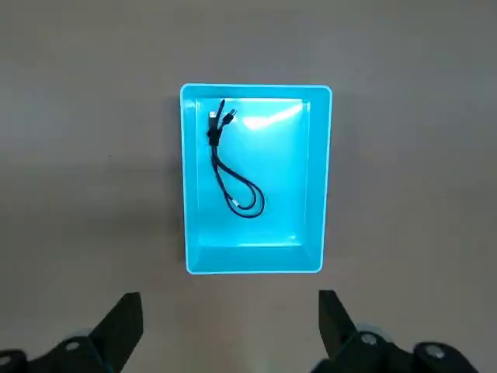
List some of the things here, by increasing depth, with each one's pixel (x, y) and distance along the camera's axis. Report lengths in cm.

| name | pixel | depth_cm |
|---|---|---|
| black USB cable | [214, 132] | 57.1 |
| blue plastic tray | [279, 137] | 58.6 |

